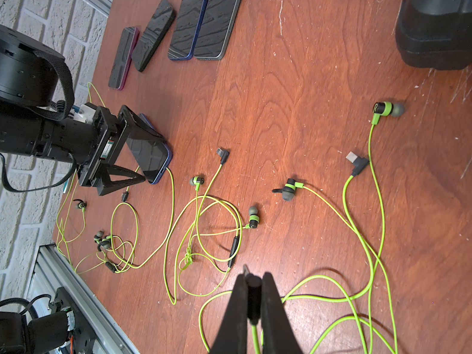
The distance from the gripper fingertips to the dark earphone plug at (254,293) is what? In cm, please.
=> 1.7 centimetres
